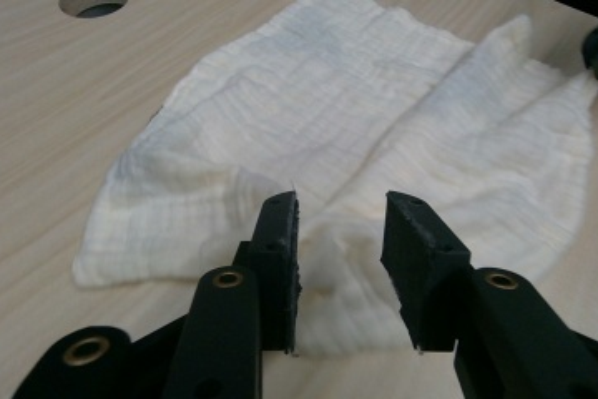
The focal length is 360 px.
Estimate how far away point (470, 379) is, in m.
0.068
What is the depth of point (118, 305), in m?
0.157
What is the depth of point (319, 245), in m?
0.170
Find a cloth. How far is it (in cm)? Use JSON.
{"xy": [351, 105], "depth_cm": 22.4}
